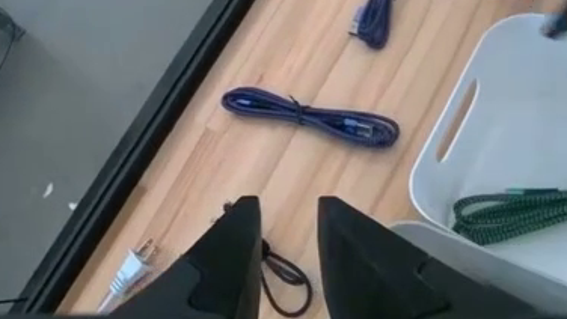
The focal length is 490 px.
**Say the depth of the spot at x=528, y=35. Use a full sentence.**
Measured from the camera, the spot at x=528, y=35 is 0.296 meters away.

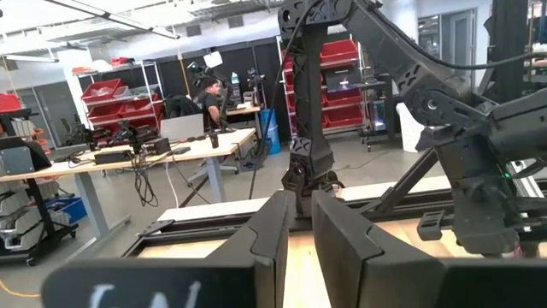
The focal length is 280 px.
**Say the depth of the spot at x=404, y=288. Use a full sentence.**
Measured from the camera, the spot at x=404, y=288 is 0.045 meters away.

